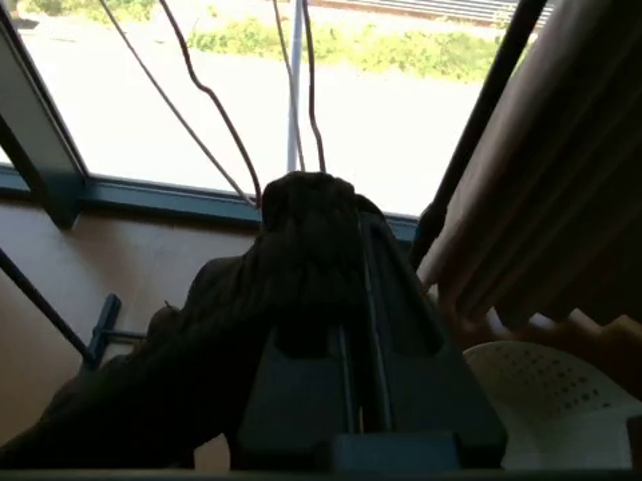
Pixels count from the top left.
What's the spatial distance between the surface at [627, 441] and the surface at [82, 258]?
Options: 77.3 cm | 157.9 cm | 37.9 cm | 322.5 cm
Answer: 157.9 cm
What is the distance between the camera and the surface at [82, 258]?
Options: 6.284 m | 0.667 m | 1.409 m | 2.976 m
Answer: 1.409 m
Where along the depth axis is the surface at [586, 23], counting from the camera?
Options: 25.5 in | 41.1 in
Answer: 25.5 in
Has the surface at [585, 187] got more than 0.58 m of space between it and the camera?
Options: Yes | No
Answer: Yes
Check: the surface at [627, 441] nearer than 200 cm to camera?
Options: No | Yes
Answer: Yes
